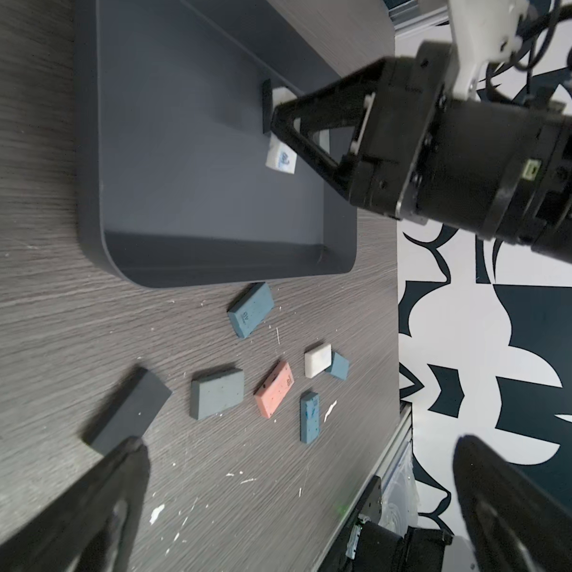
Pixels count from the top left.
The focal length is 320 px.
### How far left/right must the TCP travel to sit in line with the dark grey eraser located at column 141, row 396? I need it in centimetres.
Should be 9.1 centimetres to the left.

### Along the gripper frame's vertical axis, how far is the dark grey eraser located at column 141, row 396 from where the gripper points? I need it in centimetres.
You'd move 5.8 centimetres down.

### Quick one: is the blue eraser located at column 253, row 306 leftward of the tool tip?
Yes

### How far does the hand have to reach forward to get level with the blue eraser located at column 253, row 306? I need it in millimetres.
167 millimetres from the fingertips.

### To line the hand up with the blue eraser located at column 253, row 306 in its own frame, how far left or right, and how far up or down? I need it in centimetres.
Aligning the claw with the blue eraser located at column 253, row 306 in gripper coordinates takes 3.5 centimetres to the left and 5.6 centimetres down.

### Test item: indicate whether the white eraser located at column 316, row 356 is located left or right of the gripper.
For the white eraser located at column 316, row 356, it's right.

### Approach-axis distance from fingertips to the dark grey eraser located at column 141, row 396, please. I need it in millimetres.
77 millimetres along the approach axis.

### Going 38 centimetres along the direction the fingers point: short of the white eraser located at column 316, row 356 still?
No

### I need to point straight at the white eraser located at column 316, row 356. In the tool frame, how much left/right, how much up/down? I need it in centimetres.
Go 2.5 centimetres to the right and 15.3 centimetres down.

